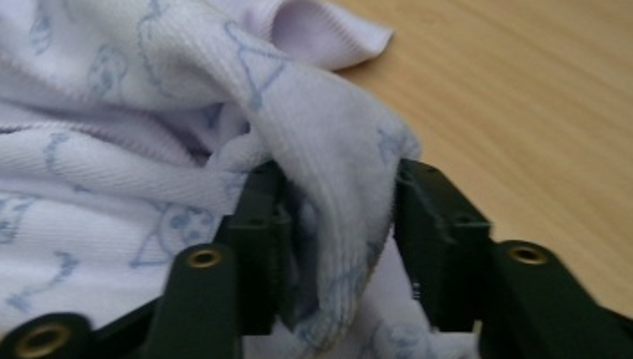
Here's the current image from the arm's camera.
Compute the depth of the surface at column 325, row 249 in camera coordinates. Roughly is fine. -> ~88 mm.
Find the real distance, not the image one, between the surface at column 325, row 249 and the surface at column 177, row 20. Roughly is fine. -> ~64 mm.
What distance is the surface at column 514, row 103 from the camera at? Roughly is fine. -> ~237 mm.
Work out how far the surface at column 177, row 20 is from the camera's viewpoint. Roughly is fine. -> ~92 mm.
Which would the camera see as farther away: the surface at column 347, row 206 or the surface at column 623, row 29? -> The surface at column 623, row 29.
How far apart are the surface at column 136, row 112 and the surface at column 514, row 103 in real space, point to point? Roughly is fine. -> ~211 mm.
